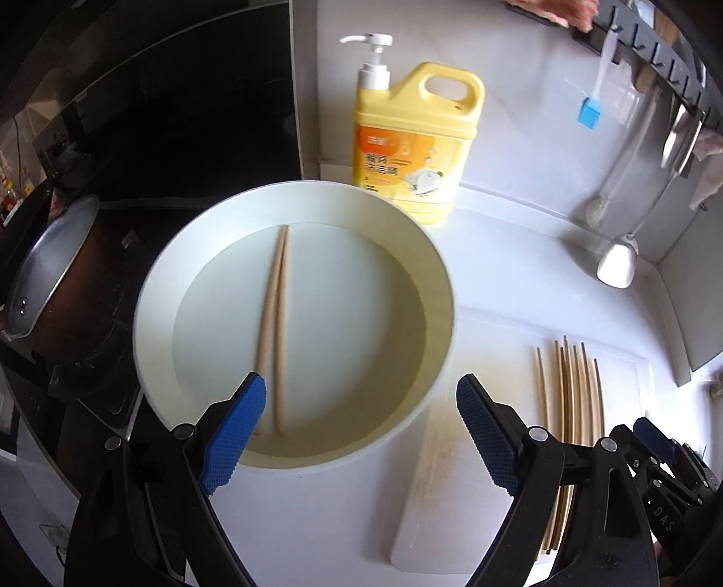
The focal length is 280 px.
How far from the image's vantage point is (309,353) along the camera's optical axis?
9.49 inches

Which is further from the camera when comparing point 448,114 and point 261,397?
point 448,114

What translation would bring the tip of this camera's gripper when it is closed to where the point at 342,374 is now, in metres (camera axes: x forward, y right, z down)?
(0.102, -0.016, 0.027)

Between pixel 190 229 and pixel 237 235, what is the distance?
2.57 inches

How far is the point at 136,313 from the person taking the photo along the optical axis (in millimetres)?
187

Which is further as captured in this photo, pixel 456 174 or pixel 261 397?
pixel 456 174

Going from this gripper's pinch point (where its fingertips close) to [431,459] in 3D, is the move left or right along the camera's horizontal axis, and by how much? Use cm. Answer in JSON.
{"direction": "right", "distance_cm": 6.1}

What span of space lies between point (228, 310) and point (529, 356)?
322mm

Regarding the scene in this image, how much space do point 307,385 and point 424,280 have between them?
0.149 meters

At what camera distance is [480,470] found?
19.8 centimetres

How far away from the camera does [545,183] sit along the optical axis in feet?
1.096

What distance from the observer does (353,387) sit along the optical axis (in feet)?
0.744

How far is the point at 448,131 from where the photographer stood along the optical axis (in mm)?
243

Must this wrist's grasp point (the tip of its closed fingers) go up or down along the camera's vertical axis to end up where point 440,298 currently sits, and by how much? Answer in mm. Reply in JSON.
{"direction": "up", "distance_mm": 38}

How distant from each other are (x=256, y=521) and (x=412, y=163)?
0.398 m

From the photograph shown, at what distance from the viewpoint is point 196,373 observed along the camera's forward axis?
222 mm

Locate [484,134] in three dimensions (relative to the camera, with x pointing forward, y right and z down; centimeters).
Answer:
(30.5, 16.9, -23.1)

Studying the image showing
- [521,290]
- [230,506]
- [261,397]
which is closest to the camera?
[261,397]

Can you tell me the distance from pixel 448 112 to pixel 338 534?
415 mm

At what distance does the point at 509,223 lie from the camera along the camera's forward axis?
39.6 centimetres

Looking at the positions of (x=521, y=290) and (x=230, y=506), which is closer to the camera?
(x=230, y=506)

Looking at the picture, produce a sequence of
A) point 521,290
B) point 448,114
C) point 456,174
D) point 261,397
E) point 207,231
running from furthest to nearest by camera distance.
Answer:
point 521,290 → point 456,174 → point 207,231 → point 448,114 → point 261,397

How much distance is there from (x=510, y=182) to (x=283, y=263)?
35.1 centimetres

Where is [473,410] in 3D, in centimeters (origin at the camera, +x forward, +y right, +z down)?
(9.1, 4.1, 4.0)

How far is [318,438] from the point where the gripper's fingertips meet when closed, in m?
0.109

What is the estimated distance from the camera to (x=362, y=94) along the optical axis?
0.750 feet

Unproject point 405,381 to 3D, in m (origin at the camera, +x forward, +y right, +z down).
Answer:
(0.233, 0.038, 0.069)
